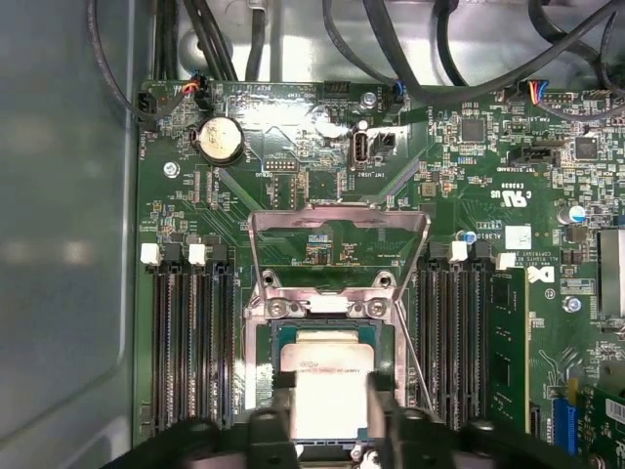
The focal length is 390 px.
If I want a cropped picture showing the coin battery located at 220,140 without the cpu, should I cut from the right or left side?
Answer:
right
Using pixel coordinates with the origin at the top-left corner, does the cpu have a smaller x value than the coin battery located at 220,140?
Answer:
no
